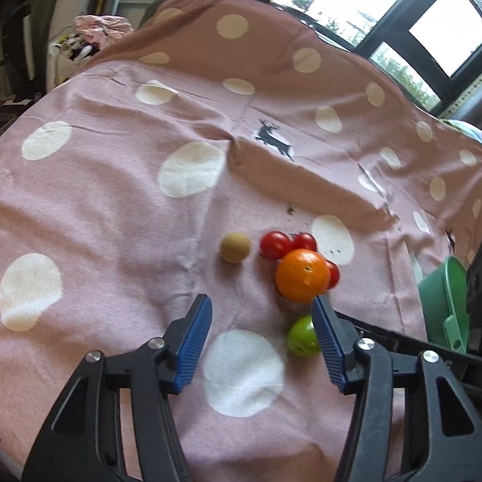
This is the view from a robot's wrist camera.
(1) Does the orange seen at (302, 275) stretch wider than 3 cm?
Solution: Yes.
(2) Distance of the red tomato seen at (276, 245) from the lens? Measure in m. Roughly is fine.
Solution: ~0.20 m.
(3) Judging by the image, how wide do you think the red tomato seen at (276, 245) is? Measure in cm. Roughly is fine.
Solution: ~3 cm.
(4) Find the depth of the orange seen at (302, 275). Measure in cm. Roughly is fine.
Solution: ~18 cm.
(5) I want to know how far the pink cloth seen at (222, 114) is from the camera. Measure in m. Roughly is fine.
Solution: ~0.26 m.
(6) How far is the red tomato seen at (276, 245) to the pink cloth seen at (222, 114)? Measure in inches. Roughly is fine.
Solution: ~8 in.
